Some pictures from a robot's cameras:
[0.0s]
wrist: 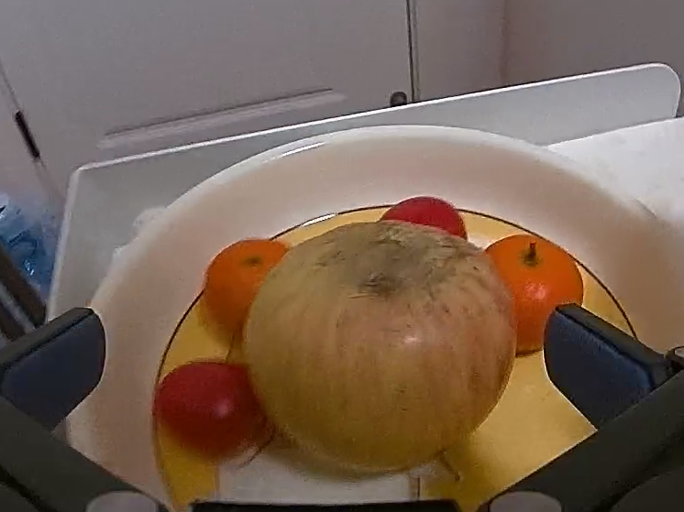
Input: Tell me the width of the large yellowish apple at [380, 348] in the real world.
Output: From the image, the width of the large yellowish apple at [380, 348] is estimated at 7.0 cm.
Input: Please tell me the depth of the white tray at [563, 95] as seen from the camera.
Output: The white tray at [563, 95] has a depth from the camera of 28.1 cm.
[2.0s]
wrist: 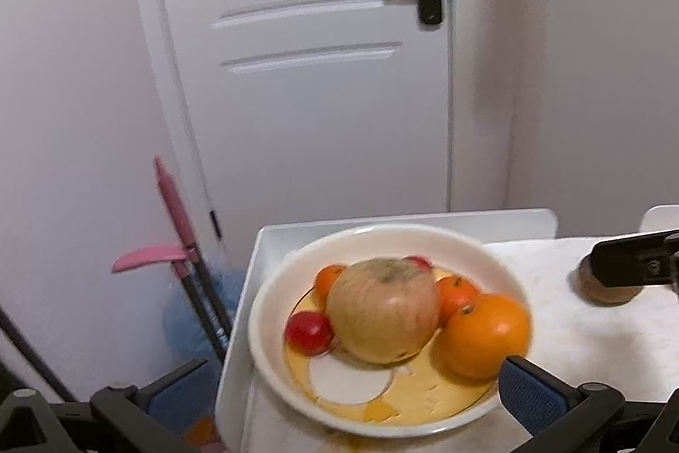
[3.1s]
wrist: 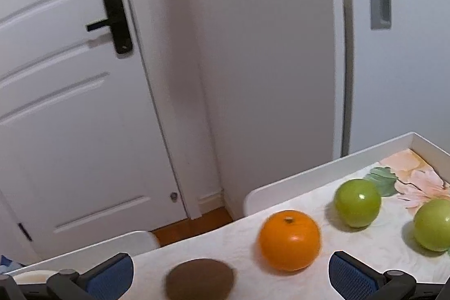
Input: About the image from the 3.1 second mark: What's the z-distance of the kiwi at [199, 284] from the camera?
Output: The camera sees the kiwi at [199, 284] at a depth of 25.1 cm.
